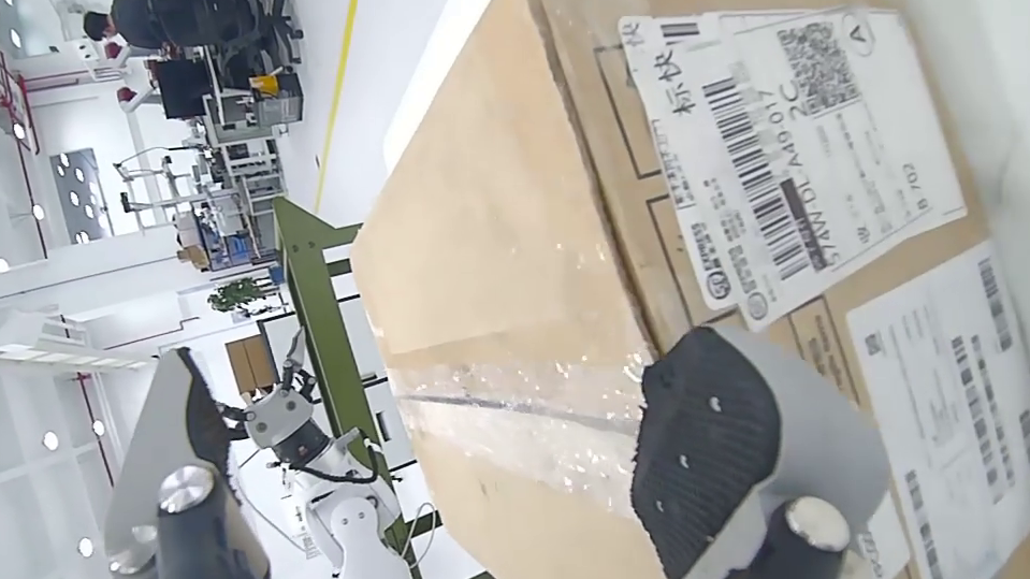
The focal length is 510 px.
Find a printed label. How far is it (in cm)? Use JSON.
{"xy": [798, 140], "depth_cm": 13.7}
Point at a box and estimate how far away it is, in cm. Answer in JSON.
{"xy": [525, 261], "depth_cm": 15.7}
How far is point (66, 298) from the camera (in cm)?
549.4
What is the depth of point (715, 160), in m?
0.126
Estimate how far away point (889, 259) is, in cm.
14.6
